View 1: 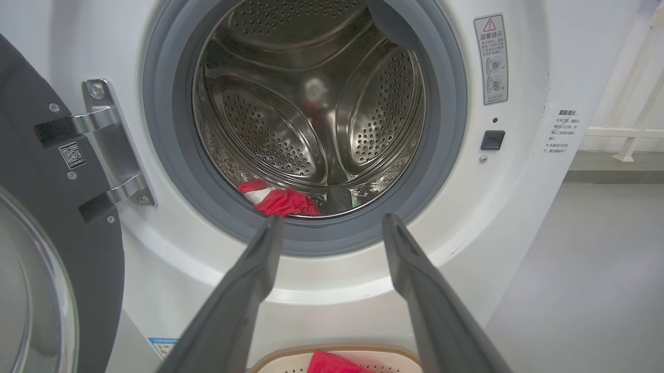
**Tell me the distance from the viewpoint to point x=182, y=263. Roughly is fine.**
around 332mm

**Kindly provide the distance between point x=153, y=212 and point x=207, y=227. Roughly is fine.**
around 65mm

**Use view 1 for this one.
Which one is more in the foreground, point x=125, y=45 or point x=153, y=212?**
point x=125, y=45

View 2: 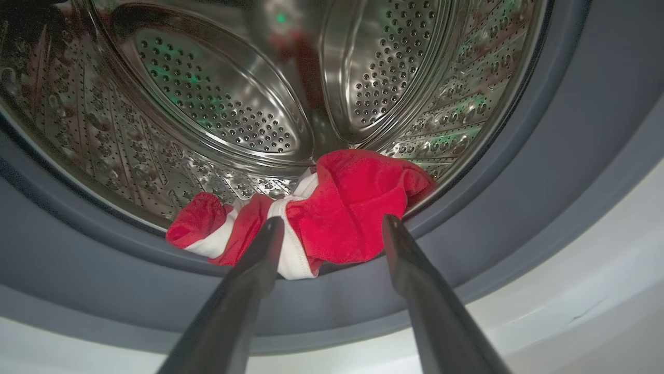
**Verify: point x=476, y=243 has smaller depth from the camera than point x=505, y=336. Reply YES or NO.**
YES

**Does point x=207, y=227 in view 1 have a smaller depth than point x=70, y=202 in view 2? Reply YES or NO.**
NO

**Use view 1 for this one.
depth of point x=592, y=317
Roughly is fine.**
around 553mm

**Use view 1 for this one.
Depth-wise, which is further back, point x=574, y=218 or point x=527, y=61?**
point x=574, y=218

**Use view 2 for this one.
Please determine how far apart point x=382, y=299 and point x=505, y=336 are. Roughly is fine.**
around 99mm

